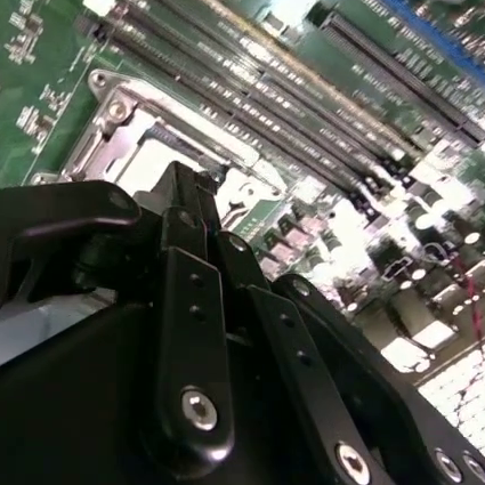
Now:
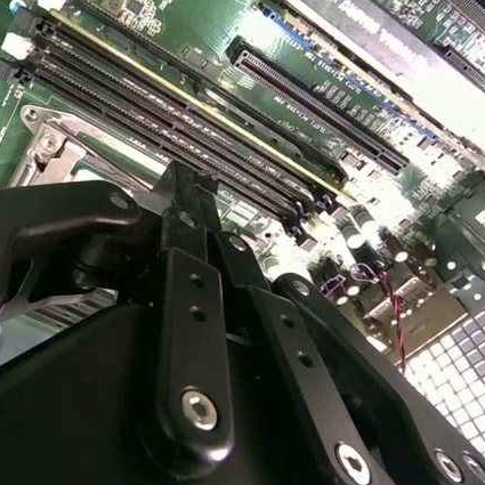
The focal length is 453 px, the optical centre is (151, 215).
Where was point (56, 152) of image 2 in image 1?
[124, 120]
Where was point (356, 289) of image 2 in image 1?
[422, 272]
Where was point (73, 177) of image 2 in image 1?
[139, 148]
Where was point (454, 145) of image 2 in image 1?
out of view
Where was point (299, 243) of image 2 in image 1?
[371, 220]
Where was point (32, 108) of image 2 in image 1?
[101, 74]
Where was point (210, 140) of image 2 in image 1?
[283, 111]
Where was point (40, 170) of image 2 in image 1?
[105, 140]
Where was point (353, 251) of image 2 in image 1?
[419, 233]
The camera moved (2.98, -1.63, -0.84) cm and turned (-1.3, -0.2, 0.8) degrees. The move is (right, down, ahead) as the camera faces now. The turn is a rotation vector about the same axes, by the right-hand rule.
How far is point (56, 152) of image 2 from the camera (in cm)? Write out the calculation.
In image 1: (124, 120)
Lens distortion: small
With the camera's turn undone = (124, 120) rotated by (1.3, 0.2, -0.8) degrees = (124, 110)
Shift in x = 124 - 56 = 68 px
Pixels from centre = 124 - 151 = -27 px
Depth = (focal length * move right - pixels from centre * move ahead) / shift = (453 * 2.98 - (-27) * (-0.84)) / 68 = (1349.94 - 22.68) / 68 = 1327.26 / 68 = 19.5 cm
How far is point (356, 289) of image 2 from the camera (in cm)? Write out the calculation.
In image 1: (422, 272)
Lens distortion: small
With the camera's turn undone = (422, 272) rotated by (1.3, 0.2, -0.8) degrees = (424, 258)
Shift in x = 424 - 356 = 68 px
Pixels from centre = 424 - 151 = 273 px
Depth = (focal length * move right - pixels from centre * move ahead) / shift = (453 * 2.98 - 273 * (-0.84)) / 68 = (1349.94 - (-229.32)) / 68 = 1579.26 / 68 = 23.2 cm
